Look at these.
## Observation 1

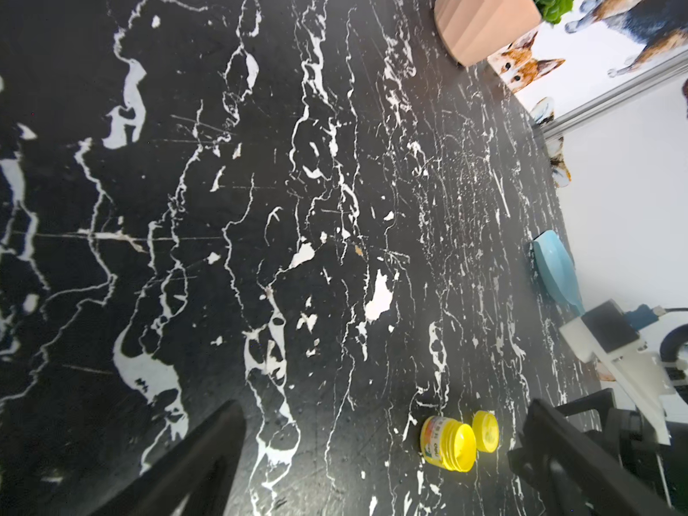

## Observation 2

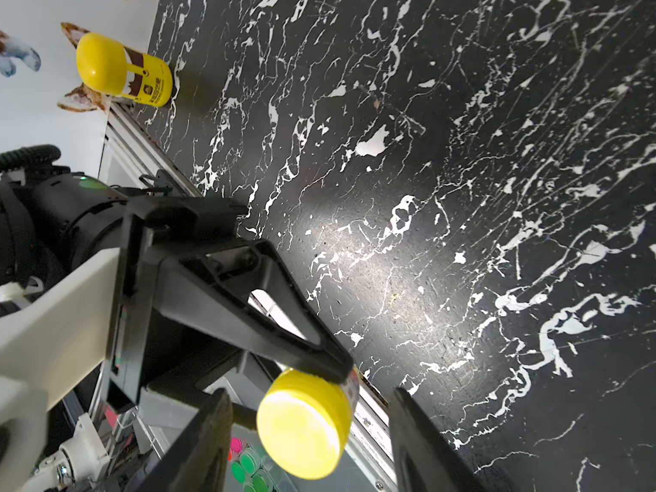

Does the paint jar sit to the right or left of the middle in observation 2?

left

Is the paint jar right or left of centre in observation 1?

right

